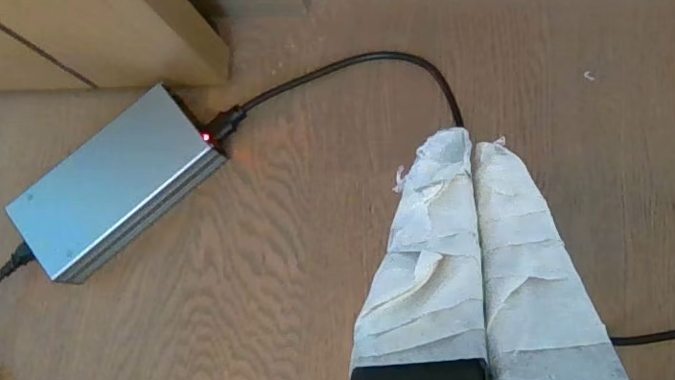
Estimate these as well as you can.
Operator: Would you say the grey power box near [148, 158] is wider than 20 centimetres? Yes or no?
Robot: No.
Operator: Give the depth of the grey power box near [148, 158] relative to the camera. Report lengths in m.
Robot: 0.677 metres.
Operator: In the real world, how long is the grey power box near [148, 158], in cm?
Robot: 21.8 centimetres.
